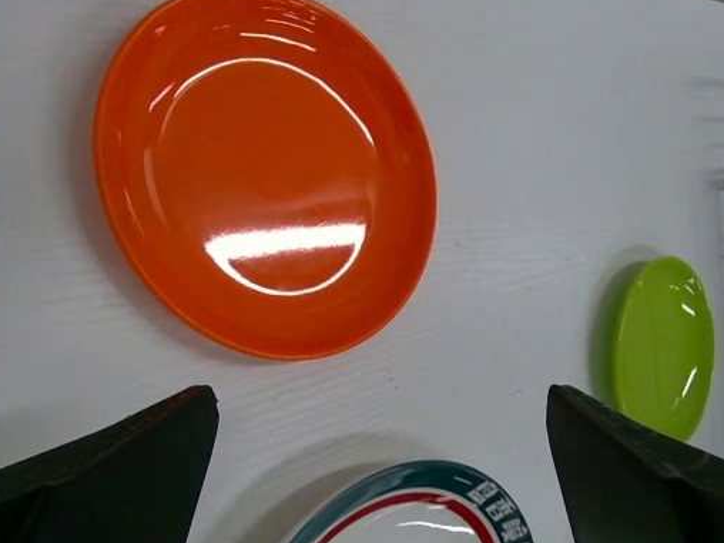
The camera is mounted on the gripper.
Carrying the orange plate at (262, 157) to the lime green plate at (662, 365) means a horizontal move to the right in the frame.
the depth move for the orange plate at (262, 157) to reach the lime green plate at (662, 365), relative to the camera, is farther
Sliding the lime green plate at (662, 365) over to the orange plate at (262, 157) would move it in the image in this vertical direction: up.
